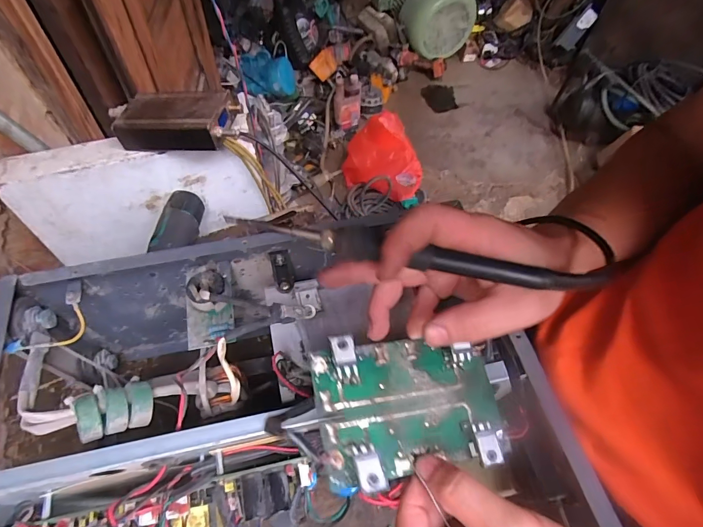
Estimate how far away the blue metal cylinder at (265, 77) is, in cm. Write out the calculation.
Edges: (242, 73), (295, 73)
Real span: about 23.3 cm
Span in the image = 295 - 242 = 53 px
Focal length: about 390 px
Depth = focal length * real span / span in the image = 390 * 23.3 / 53 = 171.5 cm
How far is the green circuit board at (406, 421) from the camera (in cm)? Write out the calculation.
Edges: (319, 418), (502, 419)
Real span: about 12.0 cm
Span in the image = sqrt((502 - 319)^2 + (419 - 418)^2) = 183 px
Depth = focal length * real span / span in the image = 390 * 12.0 / 183 = 25.6 cm
